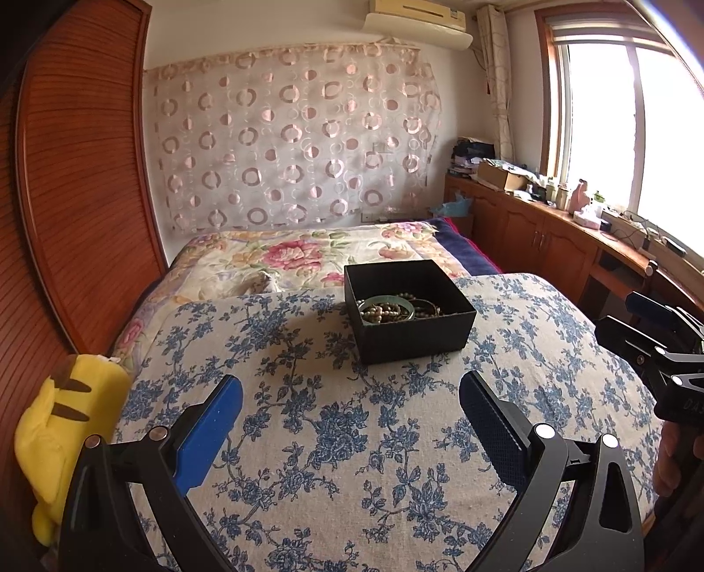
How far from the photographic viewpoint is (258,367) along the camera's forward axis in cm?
28.1

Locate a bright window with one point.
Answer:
(625,132)

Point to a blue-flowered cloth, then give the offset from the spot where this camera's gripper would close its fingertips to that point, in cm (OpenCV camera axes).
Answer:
(352,439), offset (0.1, 8.6, 8.2)

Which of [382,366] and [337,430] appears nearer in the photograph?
[337,430]

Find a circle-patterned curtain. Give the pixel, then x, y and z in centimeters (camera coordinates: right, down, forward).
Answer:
(290,144), at (-45.1, -114.3, 173.5)

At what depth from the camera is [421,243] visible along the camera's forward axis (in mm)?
1296

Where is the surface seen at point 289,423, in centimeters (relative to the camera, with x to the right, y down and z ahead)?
(-5.7, 11.3, 22.5)

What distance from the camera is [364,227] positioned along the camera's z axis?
1.42 m

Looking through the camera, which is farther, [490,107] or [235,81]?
[490,107]

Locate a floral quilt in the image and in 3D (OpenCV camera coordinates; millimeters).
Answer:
(299, 253), at (-237, -211, 1206)

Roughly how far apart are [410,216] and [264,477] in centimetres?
225.8

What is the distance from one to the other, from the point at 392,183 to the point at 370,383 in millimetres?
2068

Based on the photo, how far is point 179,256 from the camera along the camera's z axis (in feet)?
3.76

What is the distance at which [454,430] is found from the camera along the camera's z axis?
21.5cm

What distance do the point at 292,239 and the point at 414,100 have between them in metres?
1.53

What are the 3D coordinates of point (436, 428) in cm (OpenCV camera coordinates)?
(7.7, 11.7, 21.8)

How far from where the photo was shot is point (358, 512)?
157 mm

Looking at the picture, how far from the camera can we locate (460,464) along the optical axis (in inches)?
7.29

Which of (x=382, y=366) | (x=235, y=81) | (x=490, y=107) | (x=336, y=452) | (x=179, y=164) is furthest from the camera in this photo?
(x=490, y=107)

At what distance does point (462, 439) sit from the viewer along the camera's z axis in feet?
0.68

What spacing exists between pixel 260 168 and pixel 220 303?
1.78m
